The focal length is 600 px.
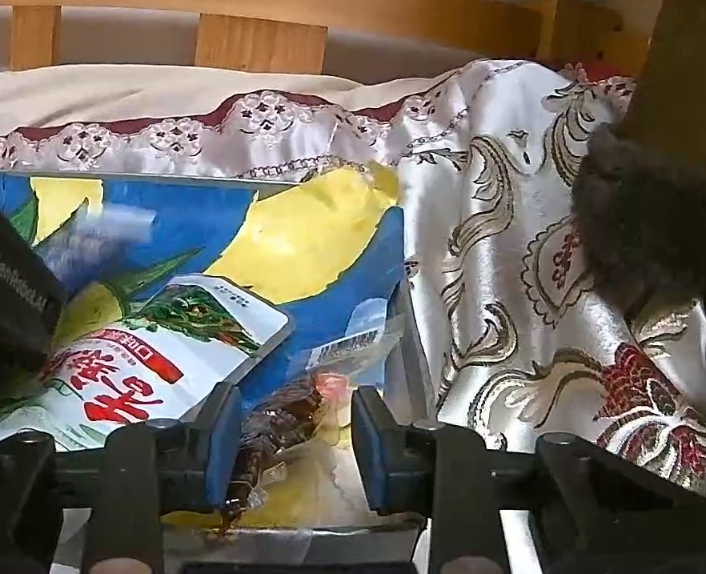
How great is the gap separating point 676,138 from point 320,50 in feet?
1.292

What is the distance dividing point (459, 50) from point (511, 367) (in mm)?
384

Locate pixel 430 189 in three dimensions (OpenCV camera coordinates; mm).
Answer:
(46, -57, 350)

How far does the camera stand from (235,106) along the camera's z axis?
16.42 inches

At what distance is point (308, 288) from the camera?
0.309m

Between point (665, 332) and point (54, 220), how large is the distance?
1.119ft

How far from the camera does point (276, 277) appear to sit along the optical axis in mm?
319

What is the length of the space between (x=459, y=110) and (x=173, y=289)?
25.7 cm

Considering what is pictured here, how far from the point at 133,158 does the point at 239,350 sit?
235mm

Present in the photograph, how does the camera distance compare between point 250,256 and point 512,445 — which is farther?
point 250,256

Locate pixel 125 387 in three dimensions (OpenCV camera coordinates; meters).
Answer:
(-0.072, 0.033, 0.180)

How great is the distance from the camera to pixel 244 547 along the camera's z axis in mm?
129

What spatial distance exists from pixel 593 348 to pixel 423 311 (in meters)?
0.075

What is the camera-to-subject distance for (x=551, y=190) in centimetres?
32.0

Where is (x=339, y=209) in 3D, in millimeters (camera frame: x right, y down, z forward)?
(-7, -44, 338)

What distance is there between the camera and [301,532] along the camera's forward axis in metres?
0.135

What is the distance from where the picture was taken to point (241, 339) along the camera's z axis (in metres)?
0.229

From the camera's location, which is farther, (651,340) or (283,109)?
(283,109)

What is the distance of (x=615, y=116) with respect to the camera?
33.9cm

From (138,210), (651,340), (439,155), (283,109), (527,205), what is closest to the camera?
(651,340)

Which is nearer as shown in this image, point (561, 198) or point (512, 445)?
point (512, 445)

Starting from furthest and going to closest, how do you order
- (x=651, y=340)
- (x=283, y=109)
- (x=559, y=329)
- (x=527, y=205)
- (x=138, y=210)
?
(x=283, y=109) → (x=138, y=210) → (x=527, y=205) → (x=559, y=329) → (x=651, y=340)

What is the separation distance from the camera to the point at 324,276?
12.38 inches
